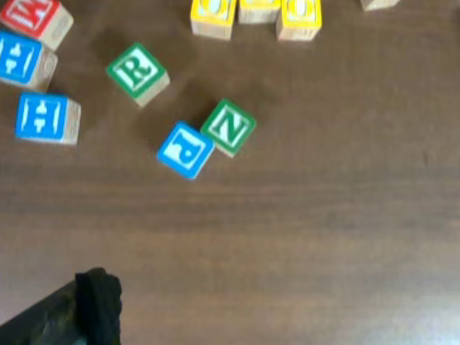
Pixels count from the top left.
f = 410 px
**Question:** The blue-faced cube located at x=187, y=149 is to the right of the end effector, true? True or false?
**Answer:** False

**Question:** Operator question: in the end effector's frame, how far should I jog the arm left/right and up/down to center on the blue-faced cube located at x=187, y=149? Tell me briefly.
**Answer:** Move 0.067 m left and 0.058 m down.

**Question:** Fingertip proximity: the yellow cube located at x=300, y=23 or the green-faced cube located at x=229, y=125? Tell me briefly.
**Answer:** The green-faced cube is nearest.

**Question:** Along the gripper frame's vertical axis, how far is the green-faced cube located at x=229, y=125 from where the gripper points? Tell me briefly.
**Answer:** Move the gripper 0.046 m down.

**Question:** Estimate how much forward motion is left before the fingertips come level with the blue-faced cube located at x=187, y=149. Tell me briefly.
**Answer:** 0.185 m in the pointing direction.

